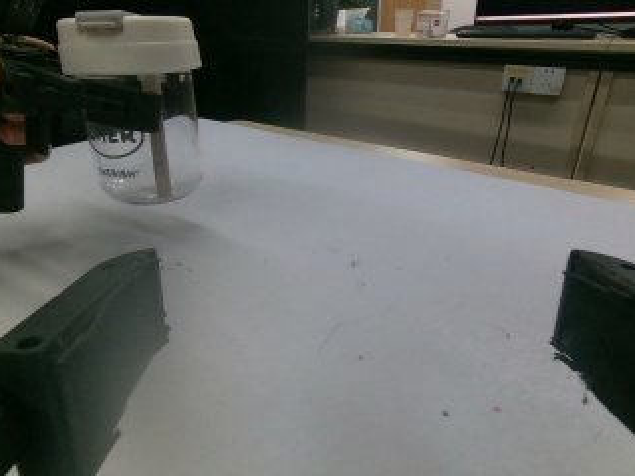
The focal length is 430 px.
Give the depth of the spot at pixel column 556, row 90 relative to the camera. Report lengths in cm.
The camera is 129.1 centimeters from the spot at pixel column 556, row 90.
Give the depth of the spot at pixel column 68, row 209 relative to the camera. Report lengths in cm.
The camera is 37.2 centimeters from the spot at pixel column 68, row 209.
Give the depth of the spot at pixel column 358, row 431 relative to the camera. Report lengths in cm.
The camera is 17.2 centimeters from the spot at pixel column 358, row 431.
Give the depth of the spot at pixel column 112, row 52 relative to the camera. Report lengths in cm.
The camera is 23.7 centimeters from the spot at pixel column 112, row 52.
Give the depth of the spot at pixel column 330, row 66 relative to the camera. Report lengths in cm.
The camera is 166.6 centimeters from the spot at pixel column 330, row 66.
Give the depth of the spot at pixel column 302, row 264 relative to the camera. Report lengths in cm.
The camera is 28.5 centimeters from the spot at pixel column 302, row 264.
